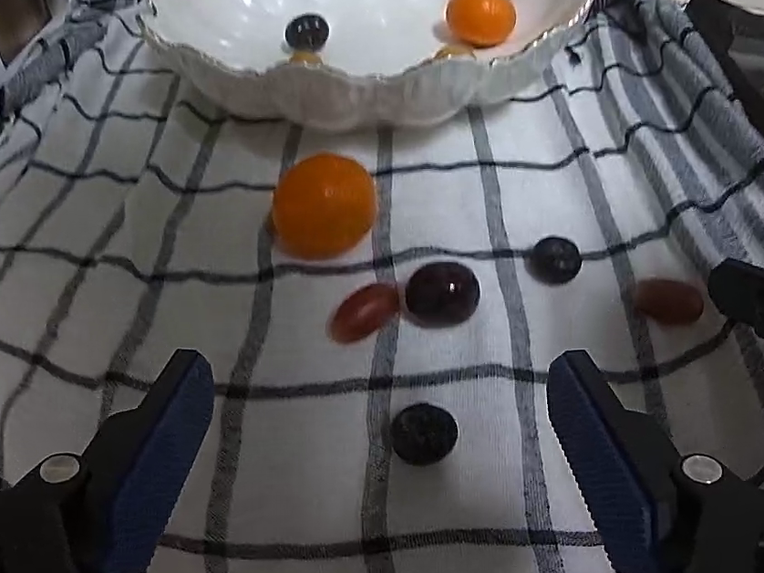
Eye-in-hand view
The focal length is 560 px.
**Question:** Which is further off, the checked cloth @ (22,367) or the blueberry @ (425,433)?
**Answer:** The checked cloth.

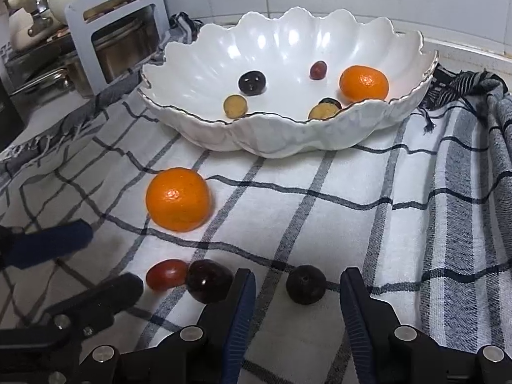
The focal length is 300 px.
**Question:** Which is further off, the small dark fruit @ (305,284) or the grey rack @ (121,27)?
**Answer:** The grey rack.

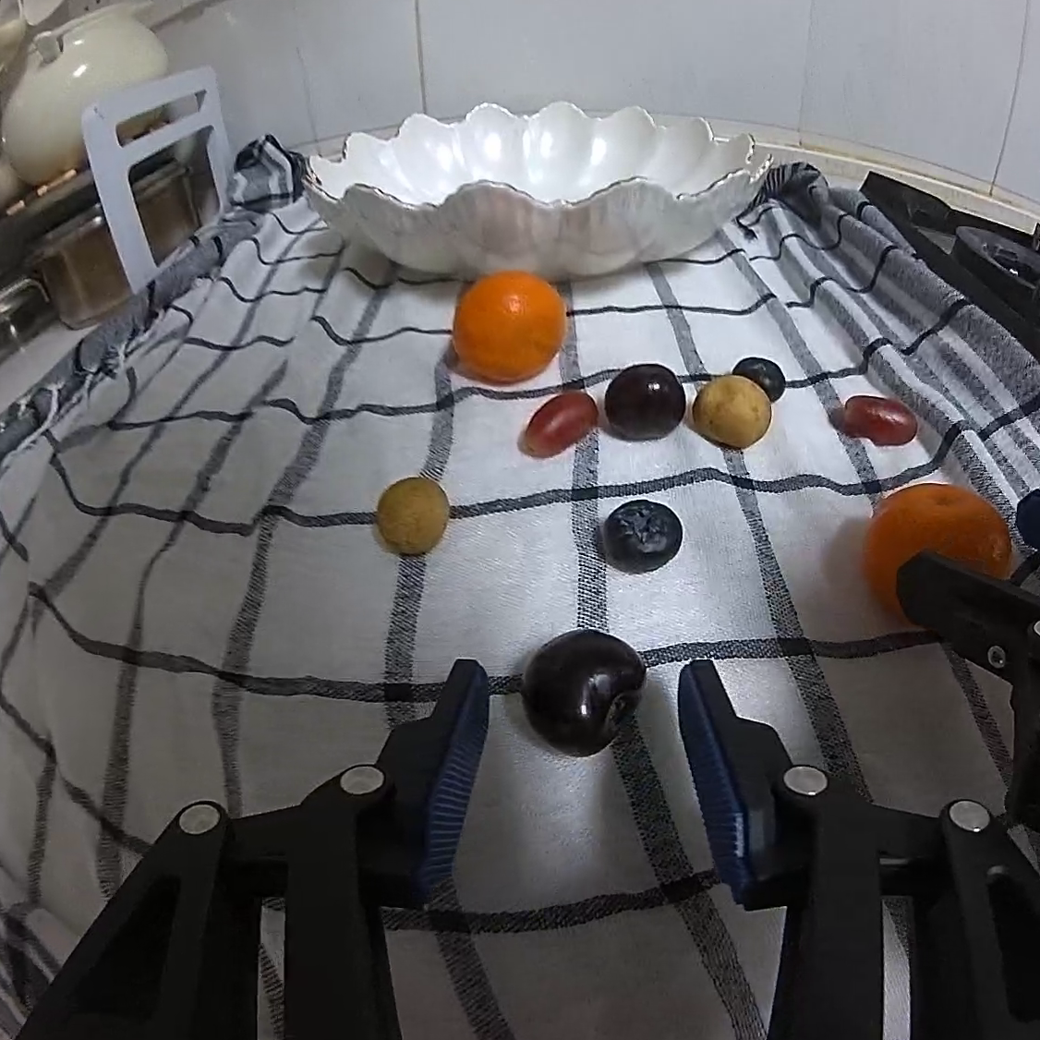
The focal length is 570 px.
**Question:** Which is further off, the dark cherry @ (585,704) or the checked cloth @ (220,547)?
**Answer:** The checked cloth.

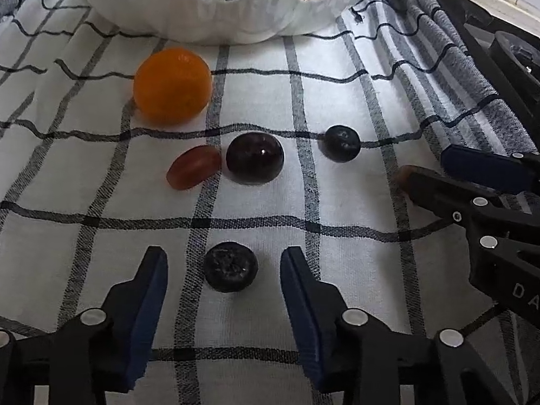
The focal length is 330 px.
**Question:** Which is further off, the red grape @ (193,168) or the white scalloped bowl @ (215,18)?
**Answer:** The white scalloped bowl.

